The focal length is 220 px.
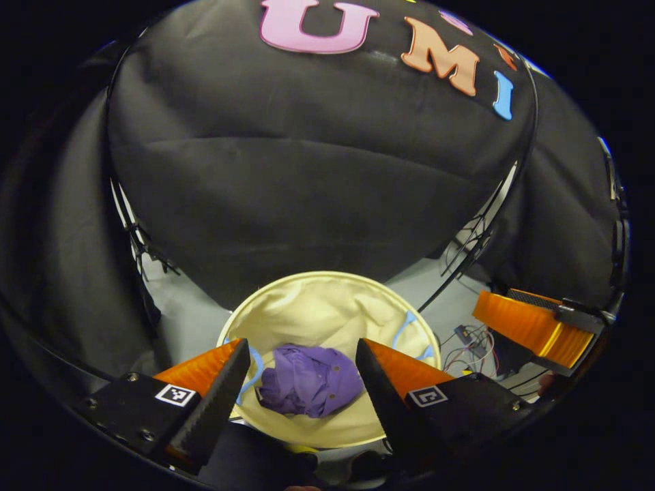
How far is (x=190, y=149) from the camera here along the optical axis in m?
0.348

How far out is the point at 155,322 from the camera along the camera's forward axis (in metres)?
0.581

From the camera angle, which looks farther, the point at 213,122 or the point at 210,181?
the point at 210,181

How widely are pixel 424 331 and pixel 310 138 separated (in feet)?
1.611

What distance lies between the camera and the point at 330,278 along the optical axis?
0.392 meters

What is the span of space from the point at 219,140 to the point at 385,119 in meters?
0.384

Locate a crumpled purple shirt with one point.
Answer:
(310, 380)

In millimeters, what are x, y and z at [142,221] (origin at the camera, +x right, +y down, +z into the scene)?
(-479, -77, 417)

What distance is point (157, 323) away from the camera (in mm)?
606

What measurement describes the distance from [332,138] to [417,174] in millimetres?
273

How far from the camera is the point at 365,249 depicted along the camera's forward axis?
74.0 centimetres

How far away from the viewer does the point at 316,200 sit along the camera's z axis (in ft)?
1.798

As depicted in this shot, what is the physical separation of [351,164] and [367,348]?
47.9 centimetres

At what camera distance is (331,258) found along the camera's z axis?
72.8cm

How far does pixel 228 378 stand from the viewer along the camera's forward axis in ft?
0.289

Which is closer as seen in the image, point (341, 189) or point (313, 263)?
point (341, 189)

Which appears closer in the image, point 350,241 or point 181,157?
point 181,157

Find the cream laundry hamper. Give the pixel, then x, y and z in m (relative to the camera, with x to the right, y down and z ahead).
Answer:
(314,301), at (-0.022, 0.119, 0.399)

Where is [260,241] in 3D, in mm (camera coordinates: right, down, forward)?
(-187, -15, 588)
